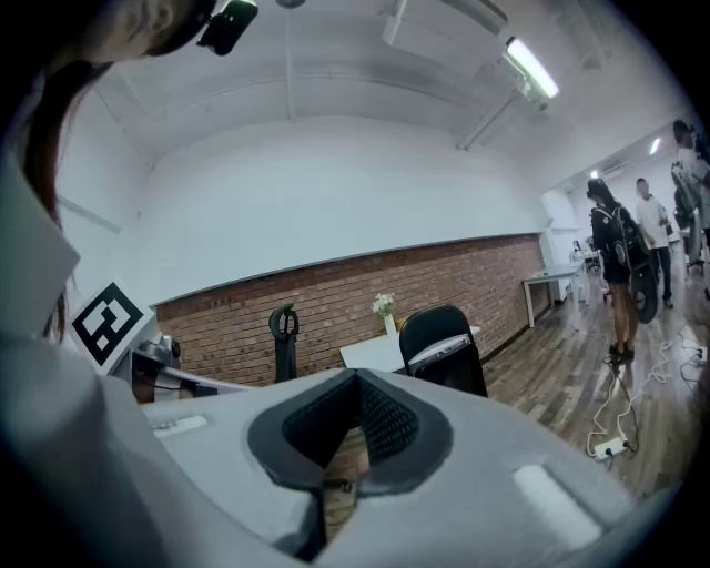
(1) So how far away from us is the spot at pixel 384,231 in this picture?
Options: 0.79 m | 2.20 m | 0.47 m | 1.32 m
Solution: 1.32 m
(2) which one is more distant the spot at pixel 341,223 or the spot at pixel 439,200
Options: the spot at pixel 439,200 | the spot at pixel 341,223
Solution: the spot at pixel 439,200
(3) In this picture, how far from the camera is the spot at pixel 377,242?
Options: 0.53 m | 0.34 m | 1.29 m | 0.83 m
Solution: 1.29 m
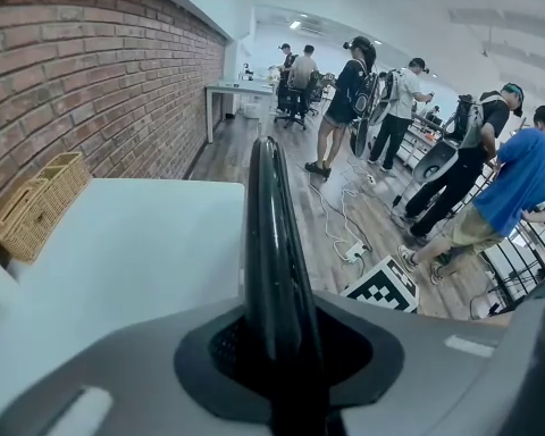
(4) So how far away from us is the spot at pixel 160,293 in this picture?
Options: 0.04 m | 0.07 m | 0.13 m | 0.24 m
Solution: 0.24 m
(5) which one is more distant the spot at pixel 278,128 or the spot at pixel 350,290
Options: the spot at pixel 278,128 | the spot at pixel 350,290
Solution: the spot at pixel 278,128
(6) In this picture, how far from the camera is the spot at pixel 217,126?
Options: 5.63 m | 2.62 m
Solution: 2.62 m
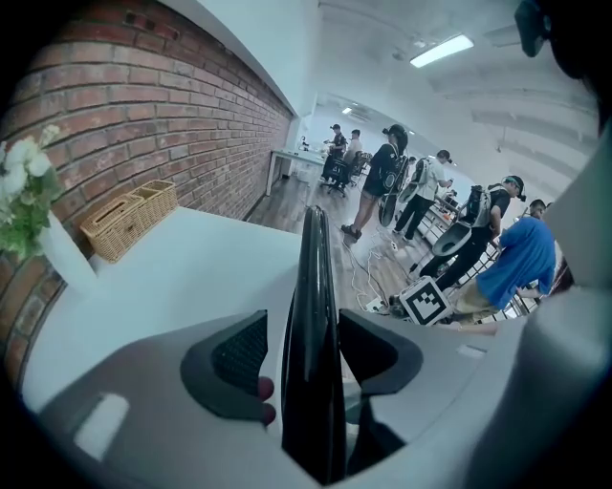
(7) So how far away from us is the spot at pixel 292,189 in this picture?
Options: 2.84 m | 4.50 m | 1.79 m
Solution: 2.84 m
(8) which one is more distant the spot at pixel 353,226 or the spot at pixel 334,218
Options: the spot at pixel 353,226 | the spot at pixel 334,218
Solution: the spot at pixel 334,218
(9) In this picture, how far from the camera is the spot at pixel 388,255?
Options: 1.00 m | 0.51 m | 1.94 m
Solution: 1.94 m
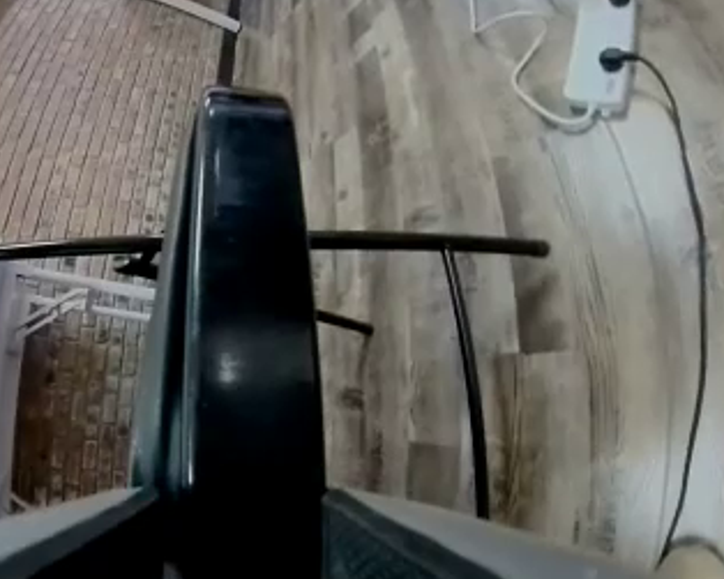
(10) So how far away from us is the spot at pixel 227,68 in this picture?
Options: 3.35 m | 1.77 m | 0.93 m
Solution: 1.77 m
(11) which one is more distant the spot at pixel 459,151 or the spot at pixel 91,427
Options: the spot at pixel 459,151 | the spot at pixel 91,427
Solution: the spot at pixel 91,427
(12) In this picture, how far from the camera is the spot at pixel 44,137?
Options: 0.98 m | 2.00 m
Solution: 0.98 m
